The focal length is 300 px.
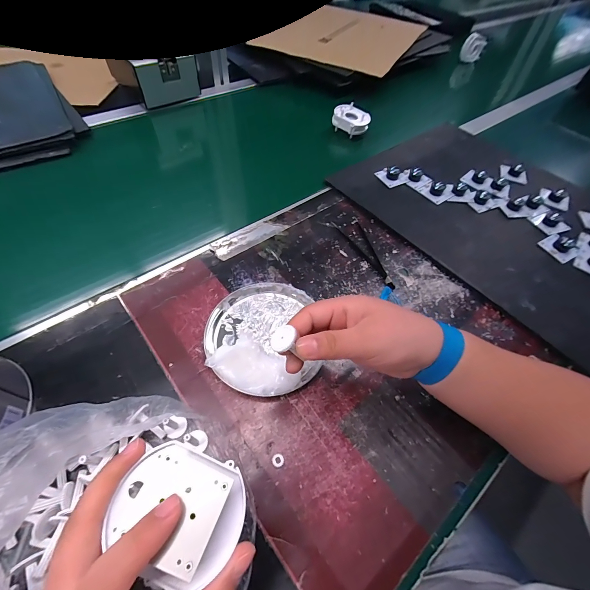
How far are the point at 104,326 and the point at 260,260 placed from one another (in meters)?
0.191

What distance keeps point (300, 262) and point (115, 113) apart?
0.531 m

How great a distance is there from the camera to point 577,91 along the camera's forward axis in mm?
848

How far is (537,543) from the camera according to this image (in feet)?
1.257

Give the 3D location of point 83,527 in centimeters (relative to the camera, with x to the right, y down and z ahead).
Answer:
(-10.2, 11.2, 14.2)

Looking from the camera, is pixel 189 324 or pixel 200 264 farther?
pixel 200 264

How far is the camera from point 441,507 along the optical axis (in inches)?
9.69

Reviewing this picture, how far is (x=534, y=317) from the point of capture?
1.137 feet

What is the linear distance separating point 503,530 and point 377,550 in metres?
0.374

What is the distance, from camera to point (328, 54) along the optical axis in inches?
35.45

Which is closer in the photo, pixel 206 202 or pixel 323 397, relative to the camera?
pixel 323 397

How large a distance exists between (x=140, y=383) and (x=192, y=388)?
0.164 ft

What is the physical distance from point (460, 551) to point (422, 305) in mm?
302

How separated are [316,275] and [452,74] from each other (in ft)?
3.311

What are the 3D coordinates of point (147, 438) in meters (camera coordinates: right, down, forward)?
(-0.129, 0.126, 0.259)

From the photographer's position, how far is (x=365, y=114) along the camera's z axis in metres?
0.567

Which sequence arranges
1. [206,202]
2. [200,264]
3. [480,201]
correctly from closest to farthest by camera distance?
[200,264] → [480,201] → [206,202]

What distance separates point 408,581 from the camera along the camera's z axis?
21.9 cm

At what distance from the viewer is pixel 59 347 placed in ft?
1.001

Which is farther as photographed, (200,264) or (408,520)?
(200,264)

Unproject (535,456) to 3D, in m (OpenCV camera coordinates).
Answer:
(0.196, 0.131, 0.241)

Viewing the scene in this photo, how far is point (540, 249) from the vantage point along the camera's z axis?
423 mm

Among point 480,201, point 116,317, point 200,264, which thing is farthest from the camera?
point 480,201
